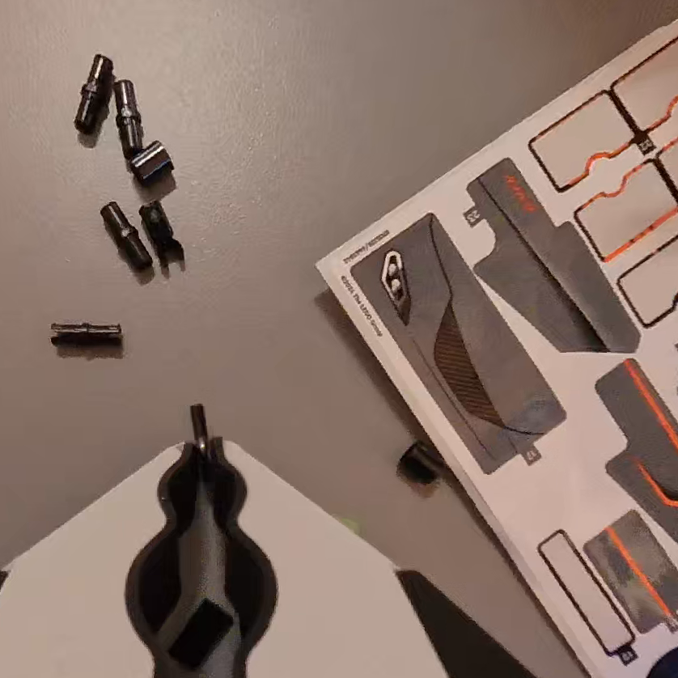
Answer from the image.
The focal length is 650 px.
dist the black pin seen at (197,419) to the surface at (186,357)?
Answer:
~1.6 cm
dist the surface at (250,489) to the surface at (125,675)?
Answer:
~4.6 cm
dist the surface at (498,472) to the surface at (597,591)?
Answer:
~3.7 cm
dist the surface at (197,642) to the surface at (203,97)?
Answer:
~12.8 cm
What's the depth of the surface at (197,642) in this frame?
Answer:
~13.5 cm
What's the distance from my viewpoint to the black pin seen at (197,419)?
Answer:
~14.9 cm
For this image, determine the depth of the surface at (597,591).
Answer:
~15.8 cm
